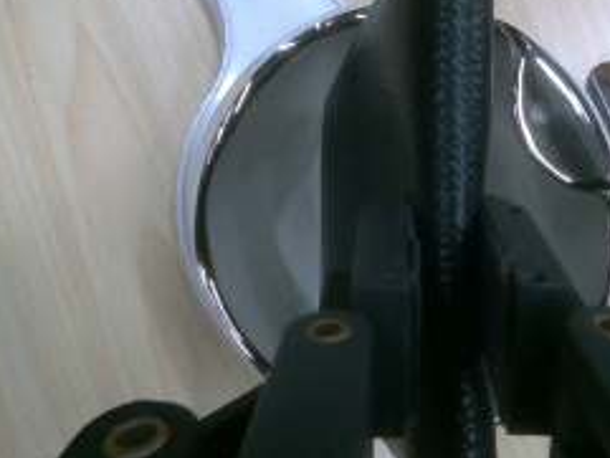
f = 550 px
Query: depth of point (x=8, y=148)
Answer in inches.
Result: 8.7 inches
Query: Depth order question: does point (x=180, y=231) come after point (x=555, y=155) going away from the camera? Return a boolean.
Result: true
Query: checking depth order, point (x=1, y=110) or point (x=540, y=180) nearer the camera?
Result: point (x=540, y=180)
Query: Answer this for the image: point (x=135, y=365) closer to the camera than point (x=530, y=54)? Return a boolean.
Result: false
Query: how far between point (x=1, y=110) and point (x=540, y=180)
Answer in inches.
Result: 7.7 inches
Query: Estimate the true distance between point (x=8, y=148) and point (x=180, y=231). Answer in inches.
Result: 2.7 inches
